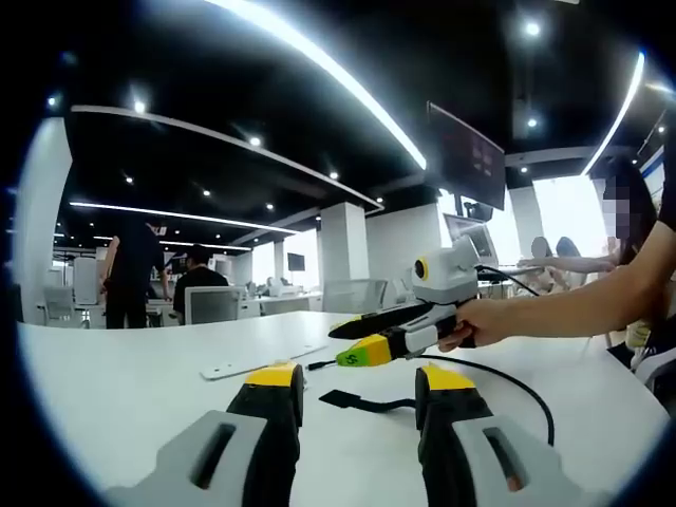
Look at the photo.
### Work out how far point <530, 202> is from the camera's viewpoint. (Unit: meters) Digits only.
3.4

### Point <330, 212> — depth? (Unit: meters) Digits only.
4.8

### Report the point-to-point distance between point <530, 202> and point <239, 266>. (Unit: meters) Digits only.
7.5

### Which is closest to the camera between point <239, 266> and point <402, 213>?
point <402, 213>

